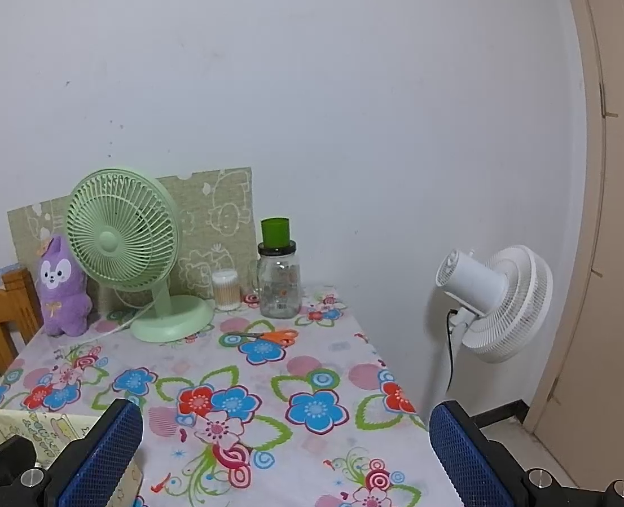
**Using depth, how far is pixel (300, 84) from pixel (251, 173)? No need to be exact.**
22 centimeters

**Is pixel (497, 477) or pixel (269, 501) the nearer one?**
pixel (497, 477)

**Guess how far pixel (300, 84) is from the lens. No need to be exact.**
67 centimeters

